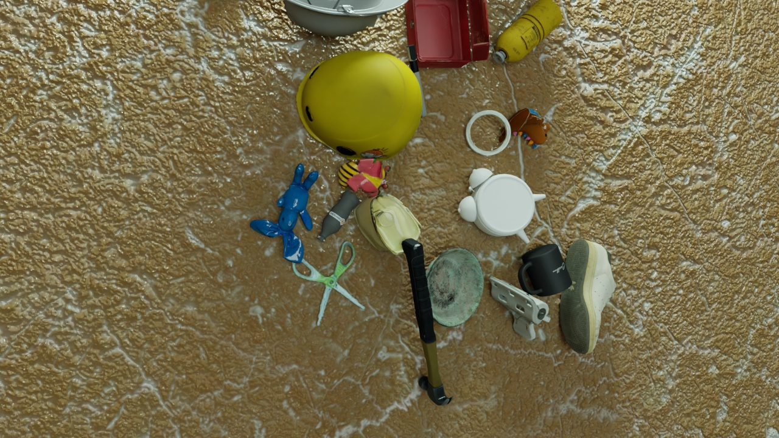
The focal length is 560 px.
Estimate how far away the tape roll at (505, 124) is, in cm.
116.0
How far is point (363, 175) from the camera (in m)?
1.05
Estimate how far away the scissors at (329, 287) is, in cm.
107.5
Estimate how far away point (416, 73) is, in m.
1.10
